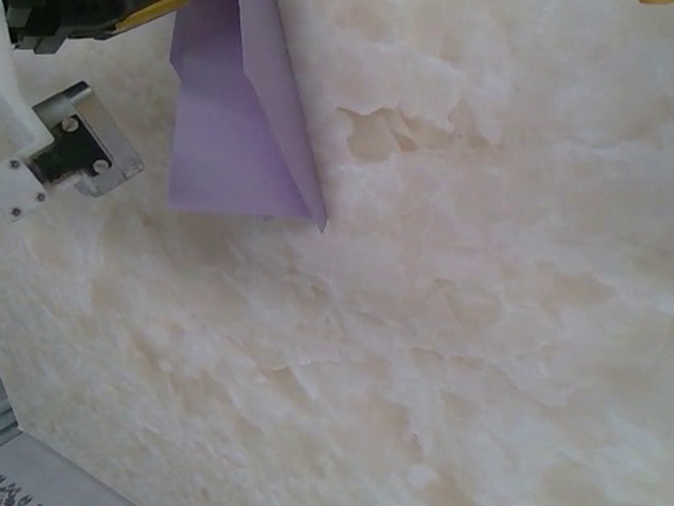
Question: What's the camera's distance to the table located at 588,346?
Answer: 26.6 cm

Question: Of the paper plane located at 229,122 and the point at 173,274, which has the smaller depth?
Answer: The paper plane located at 229,122

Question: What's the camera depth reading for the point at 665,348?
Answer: 24.3 cm

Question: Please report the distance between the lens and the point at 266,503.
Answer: 51.1 cm

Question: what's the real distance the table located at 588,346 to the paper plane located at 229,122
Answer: 21.8 cm

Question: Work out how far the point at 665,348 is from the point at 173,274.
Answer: 32.7 cm

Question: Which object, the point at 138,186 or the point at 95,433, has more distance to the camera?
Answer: The point at 95,433

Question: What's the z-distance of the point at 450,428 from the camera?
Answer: 34.2 cm

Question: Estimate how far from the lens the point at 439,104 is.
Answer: 26.2 cm

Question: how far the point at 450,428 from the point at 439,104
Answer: 17.7 cm

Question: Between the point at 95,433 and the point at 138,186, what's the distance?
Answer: 34.8 cm

